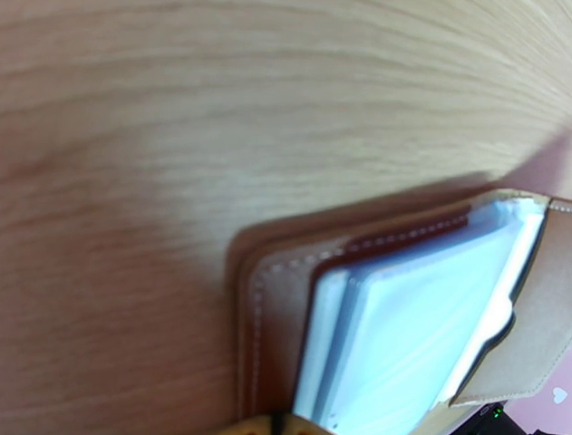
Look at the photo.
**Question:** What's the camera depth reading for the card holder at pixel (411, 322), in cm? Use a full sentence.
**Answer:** The estimated depth of the card holder at pixel (411, 322) from the camera is 8 cm.

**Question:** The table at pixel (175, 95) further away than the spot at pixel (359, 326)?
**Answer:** no

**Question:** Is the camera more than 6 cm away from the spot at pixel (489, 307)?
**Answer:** yes

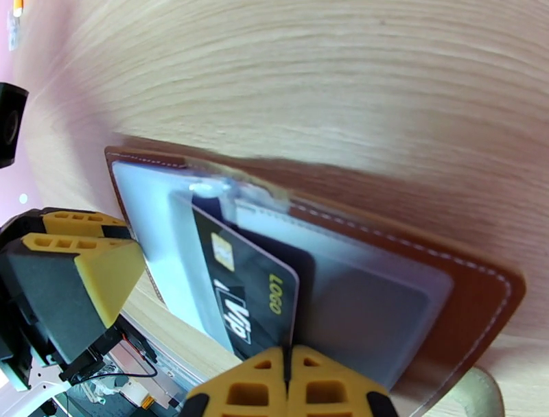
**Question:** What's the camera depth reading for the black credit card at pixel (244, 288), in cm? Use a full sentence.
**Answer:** The estimated depth of the black credit card at pixel (244, 288) from the camera is 9 cm.

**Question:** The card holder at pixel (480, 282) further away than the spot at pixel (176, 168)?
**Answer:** no

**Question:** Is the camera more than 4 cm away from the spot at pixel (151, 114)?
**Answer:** yes

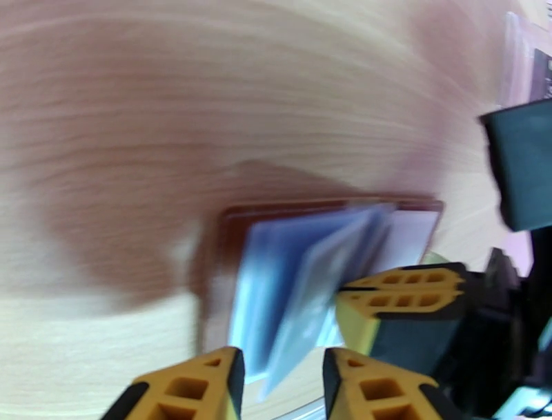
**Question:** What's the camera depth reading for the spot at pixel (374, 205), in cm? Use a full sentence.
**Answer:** The estimated depth of the spot at pixel (374, 205) from the camera is 14 cm.

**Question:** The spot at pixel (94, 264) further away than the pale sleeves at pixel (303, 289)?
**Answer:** no

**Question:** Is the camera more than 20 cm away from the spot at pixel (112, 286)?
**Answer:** no

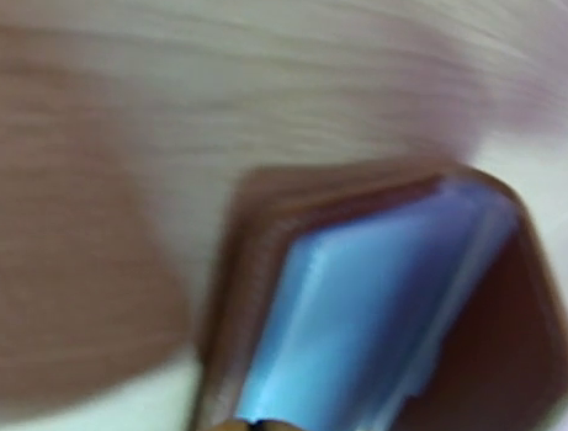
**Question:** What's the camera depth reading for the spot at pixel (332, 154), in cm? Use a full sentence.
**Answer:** The estimated depth of the spot at pixel (332, 154) from the camera is 9 cm.

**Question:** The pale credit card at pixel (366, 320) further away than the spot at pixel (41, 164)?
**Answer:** yes

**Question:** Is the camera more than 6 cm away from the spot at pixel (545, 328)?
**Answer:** yes

